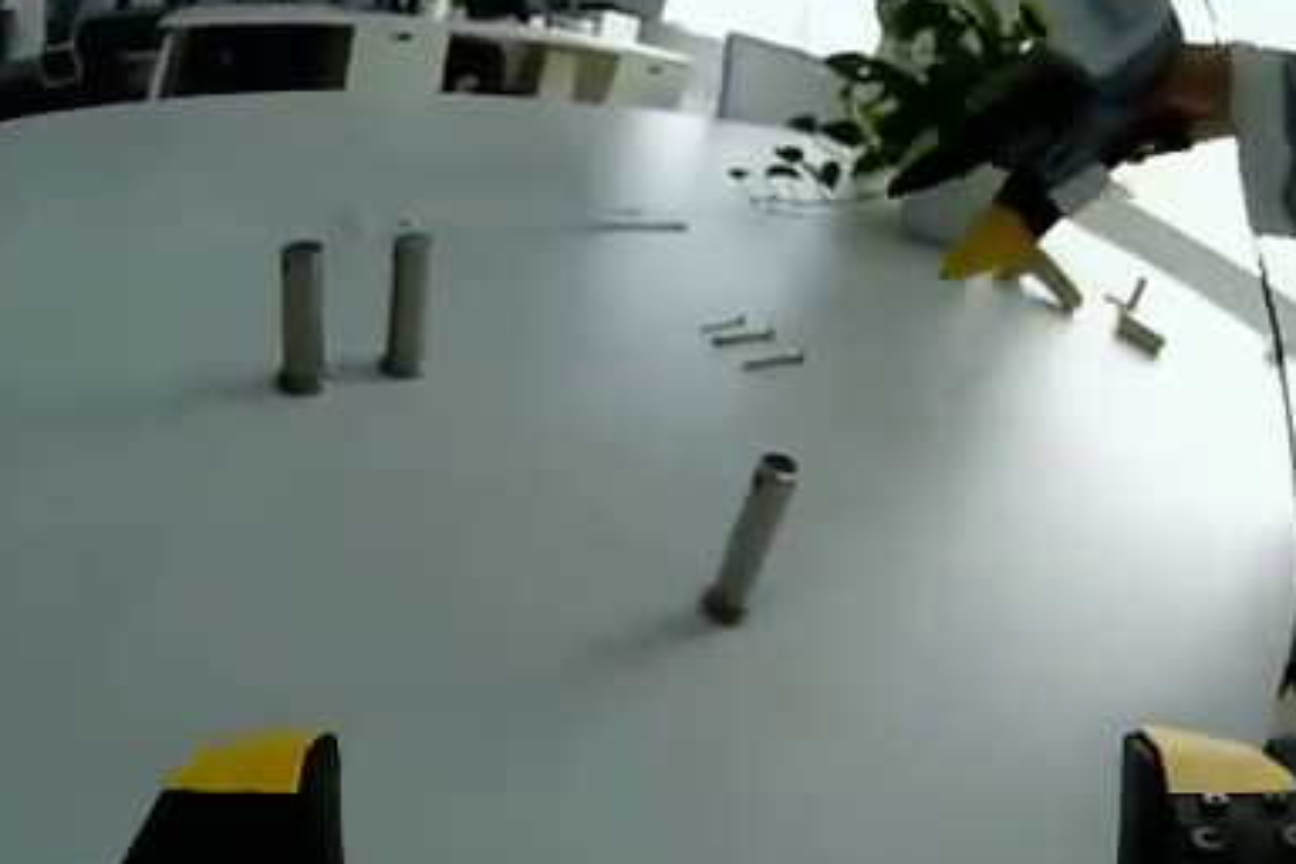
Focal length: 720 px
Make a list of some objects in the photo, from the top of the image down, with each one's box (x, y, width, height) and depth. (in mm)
metal cylinder: [381, 233, 48, 145]; 280 mm
metal cylinder: [277, 240, 50, 155]; 250 mm
metal cylinder: [702, 452, 94, 172]; 225 mm

